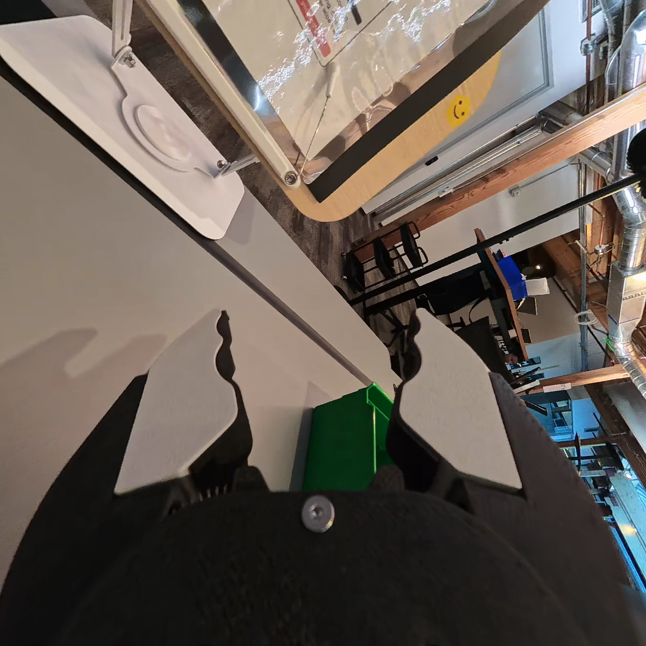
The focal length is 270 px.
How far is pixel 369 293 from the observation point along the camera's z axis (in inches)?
82.12

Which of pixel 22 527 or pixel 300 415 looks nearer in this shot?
pixel 22 527

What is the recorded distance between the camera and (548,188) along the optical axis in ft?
14.04

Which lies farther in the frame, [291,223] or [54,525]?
[291,223]

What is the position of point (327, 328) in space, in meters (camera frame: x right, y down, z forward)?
(0.009, 0.010, 0.519)

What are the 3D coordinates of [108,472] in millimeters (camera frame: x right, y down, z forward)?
(-47, 33, 60)

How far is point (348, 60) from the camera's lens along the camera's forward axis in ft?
0.75

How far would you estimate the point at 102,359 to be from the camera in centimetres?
20.6

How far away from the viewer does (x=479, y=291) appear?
110.39 inches

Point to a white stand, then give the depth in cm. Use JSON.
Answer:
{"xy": [118, 112], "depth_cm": 28.4}

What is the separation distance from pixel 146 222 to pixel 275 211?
1.84 meters

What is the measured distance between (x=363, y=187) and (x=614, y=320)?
19.541 ft

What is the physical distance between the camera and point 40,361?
17.7 cm

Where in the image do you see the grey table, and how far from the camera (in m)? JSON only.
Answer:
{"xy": [83, 278], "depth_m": 0.212}

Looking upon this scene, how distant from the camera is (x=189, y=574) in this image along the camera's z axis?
43 millimetres

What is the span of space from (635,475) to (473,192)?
5968 mm

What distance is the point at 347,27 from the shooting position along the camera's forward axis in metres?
0.22

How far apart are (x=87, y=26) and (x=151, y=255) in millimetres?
259
